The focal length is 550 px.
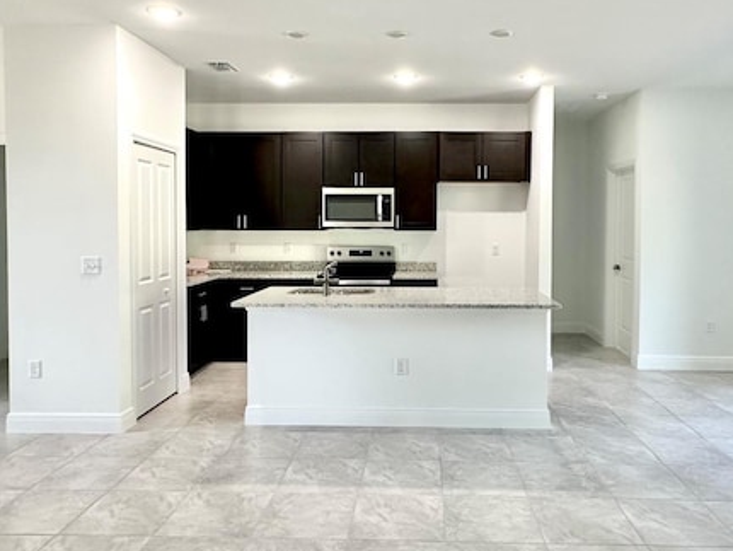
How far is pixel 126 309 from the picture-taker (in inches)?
156

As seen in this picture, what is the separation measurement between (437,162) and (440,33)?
222 centimetres

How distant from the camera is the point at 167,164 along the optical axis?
14.8ft

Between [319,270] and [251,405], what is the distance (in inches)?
88.4

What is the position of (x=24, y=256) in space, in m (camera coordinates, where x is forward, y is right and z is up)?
(3.87, -2.28, 0.14)

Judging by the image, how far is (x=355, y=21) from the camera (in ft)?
11.0

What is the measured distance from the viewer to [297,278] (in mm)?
5780

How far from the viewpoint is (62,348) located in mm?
3922

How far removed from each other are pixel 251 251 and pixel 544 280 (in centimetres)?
319

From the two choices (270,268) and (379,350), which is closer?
(379,350)

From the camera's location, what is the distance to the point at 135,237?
4.03 metres

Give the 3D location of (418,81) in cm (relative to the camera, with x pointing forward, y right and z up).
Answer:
(481, 48, 176)

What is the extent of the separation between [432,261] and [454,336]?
7.48ft

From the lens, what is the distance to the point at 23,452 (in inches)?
145

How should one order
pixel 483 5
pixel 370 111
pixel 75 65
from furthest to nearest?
pixel 370 111 → pixel 75 65 → pixel 483 5

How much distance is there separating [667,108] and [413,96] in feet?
8.20

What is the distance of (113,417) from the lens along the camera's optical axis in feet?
12.9

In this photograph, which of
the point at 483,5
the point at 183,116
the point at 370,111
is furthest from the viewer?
the point at 370,111

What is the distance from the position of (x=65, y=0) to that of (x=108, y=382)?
2.42 metres

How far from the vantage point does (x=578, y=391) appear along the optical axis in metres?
4.65

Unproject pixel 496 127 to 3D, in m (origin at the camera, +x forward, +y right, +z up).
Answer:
(5.70, 1.41, 1.59)

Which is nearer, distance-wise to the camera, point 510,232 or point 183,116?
point 183,116

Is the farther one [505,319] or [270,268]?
[270,268]
